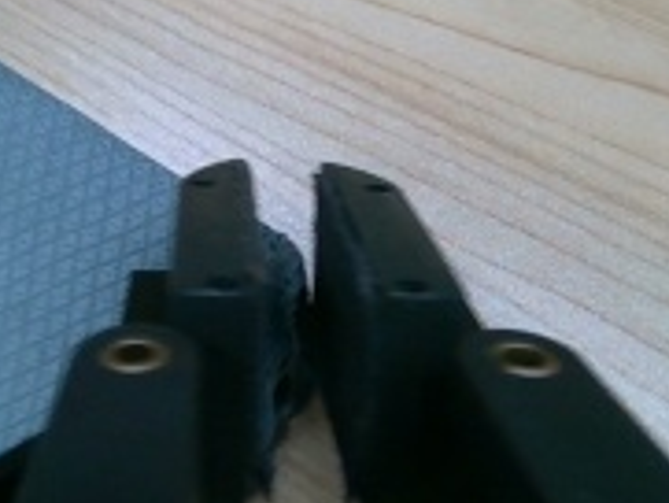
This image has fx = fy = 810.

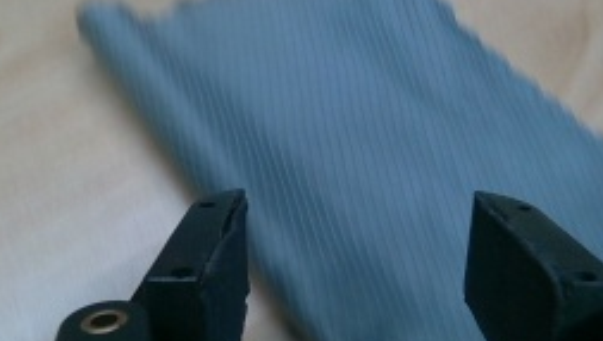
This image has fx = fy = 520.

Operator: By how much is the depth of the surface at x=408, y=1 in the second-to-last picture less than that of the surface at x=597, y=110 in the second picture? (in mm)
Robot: 33 millimeters
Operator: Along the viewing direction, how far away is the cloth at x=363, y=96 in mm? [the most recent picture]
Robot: ~167 millimeters
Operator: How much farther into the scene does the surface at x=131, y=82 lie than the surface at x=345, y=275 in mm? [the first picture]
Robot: ~47 millimeters
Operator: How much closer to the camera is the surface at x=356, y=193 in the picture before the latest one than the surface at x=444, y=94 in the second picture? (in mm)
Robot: 81 millimeters
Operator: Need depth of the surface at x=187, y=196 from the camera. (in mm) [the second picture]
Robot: ~142 millimeters
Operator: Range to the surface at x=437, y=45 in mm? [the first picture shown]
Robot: ~139 millimeters
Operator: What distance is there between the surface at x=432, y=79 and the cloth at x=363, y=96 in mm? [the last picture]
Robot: ~26 millimeters
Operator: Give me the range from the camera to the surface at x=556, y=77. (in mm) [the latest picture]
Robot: ~181 millimeters
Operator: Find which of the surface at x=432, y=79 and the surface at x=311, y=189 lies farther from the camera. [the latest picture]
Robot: The surface at x=432, y=79
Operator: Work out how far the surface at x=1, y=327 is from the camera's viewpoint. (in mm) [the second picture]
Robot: ~119 millimeters
